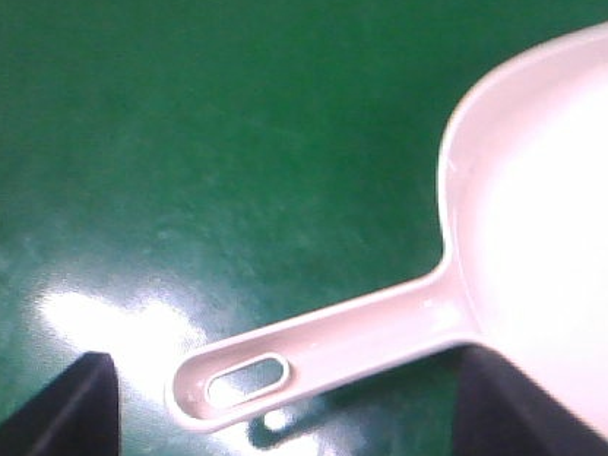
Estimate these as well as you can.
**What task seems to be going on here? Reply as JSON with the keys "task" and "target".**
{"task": "reaching to grasp an object", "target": "pale pink plastic scoop"}

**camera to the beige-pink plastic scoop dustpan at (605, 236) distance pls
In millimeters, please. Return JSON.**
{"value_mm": 365}

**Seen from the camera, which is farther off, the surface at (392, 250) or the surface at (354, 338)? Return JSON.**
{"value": "surface at (392, 250)"}

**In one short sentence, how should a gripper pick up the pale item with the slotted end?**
Close the jaws across the narrow handle and lift it gently while keeping it level.

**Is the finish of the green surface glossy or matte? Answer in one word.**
Glossy

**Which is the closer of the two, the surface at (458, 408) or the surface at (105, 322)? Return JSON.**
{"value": "surface at (458, 408)"}

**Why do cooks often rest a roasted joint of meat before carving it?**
To help it keep its juices

